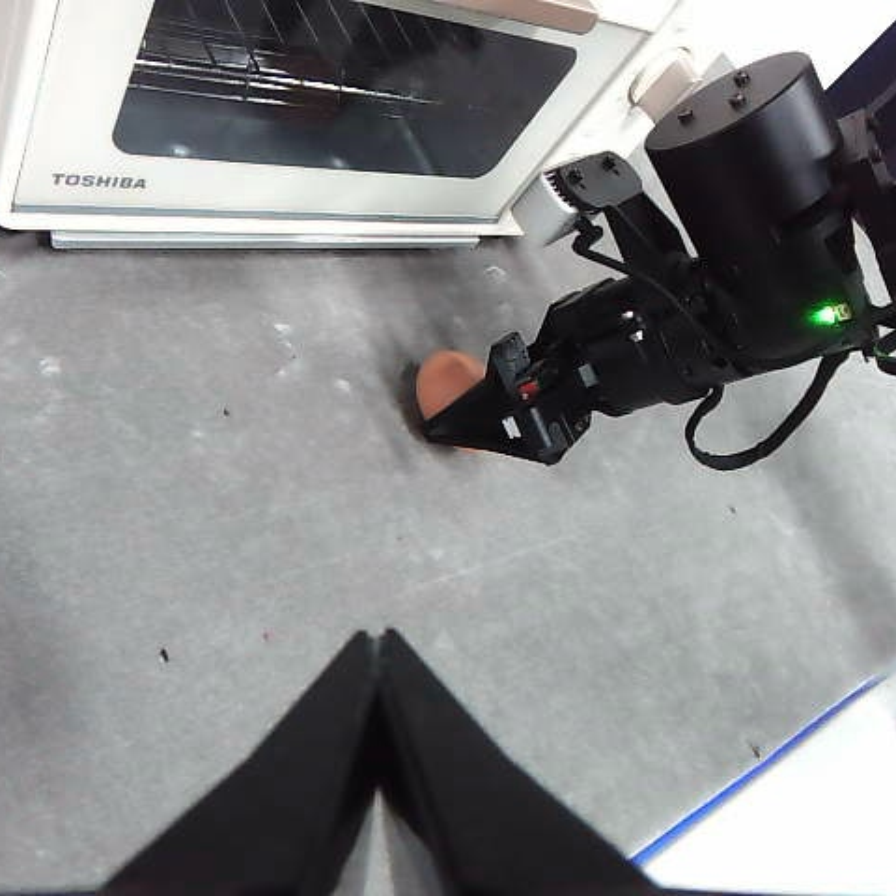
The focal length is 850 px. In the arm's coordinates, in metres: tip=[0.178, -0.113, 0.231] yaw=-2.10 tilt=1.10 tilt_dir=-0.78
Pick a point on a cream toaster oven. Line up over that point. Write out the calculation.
Cream toaster oven: pixel (126, 122)
Going straight down, the gripper lands: below the picture
Offset right in the picture ≈ -0.063 m
Offset up in the picture ≈ 0.266 m
Picture right, in the arm's axes = (cos(yaw), sin(yaw)) = (cos(-2.10), sin(-2.10)) = (-0.505, -0.863)
Picture up, in the arm's axes = (-sin(yaw), cos(yaw)) = (0.863, -0.505)
Move = offset right × picture right + offset up × picture up = -0.063 × (-0.505, -0.863) + 0.266 × (0.863, -0.505) = (0.261, -0.080) m
Target = tip + move = (0.178, -0.113) + (0.261, -0.080) = (0.439, -0.193) m
Distance to move = √(0.261² + (-0.080)²) = 0.273 m
Lined up already (within 0.02 m)? 0.273 ≥ 0.02, so no
